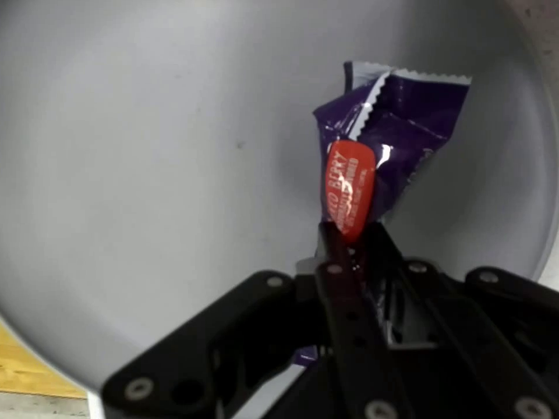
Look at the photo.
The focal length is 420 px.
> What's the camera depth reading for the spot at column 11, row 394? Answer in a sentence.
It's about 1.546 metres away.
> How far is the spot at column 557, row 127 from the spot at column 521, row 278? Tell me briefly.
Looks like 0.082 metres.
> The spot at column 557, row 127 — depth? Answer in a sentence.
It's about 0.167 metres away.
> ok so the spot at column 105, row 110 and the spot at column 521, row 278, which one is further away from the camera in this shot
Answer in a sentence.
That's the spot at column 105, row 110.
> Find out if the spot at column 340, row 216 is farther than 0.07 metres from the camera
yep
